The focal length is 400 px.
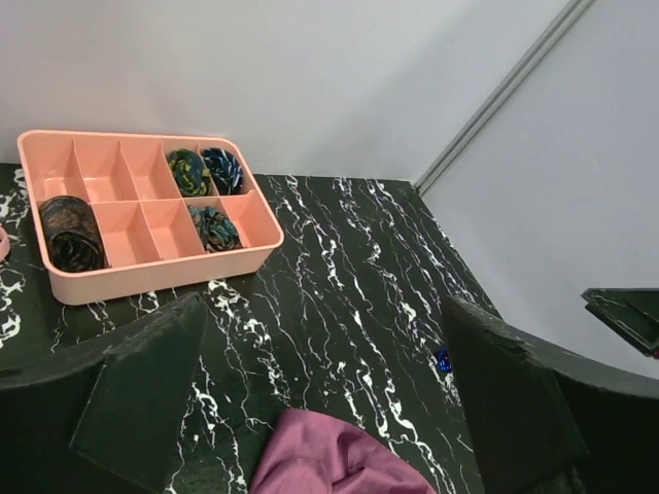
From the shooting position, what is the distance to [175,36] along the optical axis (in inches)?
20.31

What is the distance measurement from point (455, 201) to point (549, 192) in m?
0.23

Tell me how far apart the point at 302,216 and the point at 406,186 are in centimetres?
37.6

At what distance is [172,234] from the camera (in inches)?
23.79

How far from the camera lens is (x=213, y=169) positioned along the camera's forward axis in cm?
65.9

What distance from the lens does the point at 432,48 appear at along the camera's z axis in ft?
2.36

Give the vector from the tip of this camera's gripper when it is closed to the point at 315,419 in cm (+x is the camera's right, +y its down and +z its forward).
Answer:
(-1.8, 19.4, 35.6)

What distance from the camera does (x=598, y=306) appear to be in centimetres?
42.1

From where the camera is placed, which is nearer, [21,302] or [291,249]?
[21,302]

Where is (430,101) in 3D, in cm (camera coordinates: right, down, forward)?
(21.0, -31.4, 84.0)

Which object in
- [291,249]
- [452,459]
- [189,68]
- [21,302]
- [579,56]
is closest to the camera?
[21,302]

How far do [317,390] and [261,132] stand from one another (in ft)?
1.48

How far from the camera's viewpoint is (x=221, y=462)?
0.46 meters

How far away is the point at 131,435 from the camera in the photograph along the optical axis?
91 millimetres

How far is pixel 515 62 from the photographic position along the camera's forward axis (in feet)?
2.78

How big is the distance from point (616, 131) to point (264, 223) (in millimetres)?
669

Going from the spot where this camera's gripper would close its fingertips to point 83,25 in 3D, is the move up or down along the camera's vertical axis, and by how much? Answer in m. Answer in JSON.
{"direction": "up", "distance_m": 0.282}

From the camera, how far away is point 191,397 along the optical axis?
1.608 ft

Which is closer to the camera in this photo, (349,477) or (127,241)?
(349,477)

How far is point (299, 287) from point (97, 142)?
372 mm

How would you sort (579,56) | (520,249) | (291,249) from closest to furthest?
(291,249), (579,56), (520,249)

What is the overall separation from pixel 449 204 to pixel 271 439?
0.75 m

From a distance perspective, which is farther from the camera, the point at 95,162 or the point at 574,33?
the point at 574,33

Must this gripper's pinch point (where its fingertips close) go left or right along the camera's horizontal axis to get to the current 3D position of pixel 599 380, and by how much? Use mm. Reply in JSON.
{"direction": "right", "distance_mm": 51}

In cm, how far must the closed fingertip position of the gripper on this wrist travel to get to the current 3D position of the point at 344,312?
54.7

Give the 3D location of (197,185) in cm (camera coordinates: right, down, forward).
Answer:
(-20.9, -10.2, 62.6)

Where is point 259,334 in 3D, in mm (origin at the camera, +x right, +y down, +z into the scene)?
(-104, 123, 586)
